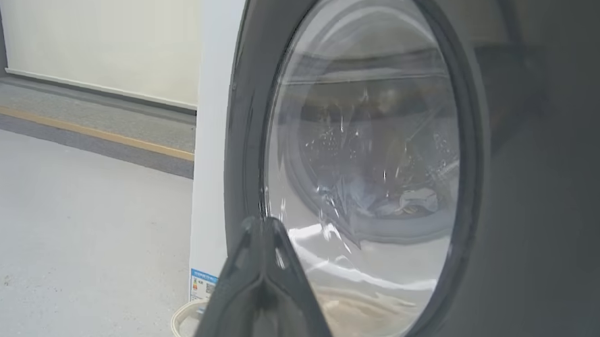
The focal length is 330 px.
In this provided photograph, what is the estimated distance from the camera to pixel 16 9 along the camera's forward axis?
5.863 feet

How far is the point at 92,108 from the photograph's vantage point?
1691mm

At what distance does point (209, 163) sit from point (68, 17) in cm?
182.4

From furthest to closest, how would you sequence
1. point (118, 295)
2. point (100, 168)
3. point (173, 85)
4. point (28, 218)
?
point (173, 85) → point (100, 168) → point (28, 218) → point (118, 295)

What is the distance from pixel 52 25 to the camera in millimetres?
1786

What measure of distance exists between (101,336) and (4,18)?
2152 millimetres

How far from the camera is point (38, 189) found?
108.8cm

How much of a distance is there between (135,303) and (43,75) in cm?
187.3

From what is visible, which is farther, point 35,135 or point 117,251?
point 35,135

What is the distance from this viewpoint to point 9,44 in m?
1.87

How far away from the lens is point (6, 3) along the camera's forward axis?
1787mm

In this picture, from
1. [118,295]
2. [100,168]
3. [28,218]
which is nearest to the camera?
[118,295]

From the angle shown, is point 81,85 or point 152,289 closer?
point 152,289

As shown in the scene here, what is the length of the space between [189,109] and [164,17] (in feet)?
1.50

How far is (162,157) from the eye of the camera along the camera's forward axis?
55.57 inches

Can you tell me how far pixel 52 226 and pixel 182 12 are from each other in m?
1.20

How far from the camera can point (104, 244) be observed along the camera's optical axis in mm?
887

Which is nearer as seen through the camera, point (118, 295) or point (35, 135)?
point (118, 295)

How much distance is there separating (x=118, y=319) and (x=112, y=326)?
0.077 feet

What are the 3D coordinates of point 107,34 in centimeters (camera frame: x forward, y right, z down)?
(174.9, -102.0, -71.8)

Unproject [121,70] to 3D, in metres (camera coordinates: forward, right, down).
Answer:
(1.804, -0.983, -0.542)

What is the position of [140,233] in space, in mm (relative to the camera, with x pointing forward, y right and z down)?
(970, -496, 202)

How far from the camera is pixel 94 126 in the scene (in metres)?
1.48
